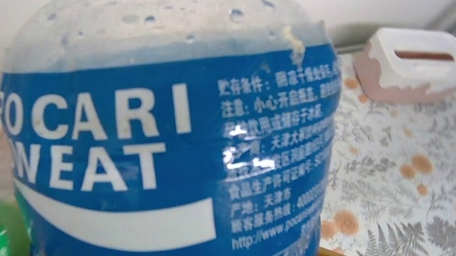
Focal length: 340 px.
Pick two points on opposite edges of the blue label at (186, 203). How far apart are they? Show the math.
Physical size ≈ 5.4 cm
Edge pixels: (26, 218), (323, 191)
Size in the image = √((323 - 26)² + (218 - 191)²) = 298 px
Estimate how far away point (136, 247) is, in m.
0.049
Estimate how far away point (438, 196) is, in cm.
59.0
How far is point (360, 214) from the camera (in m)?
0.550
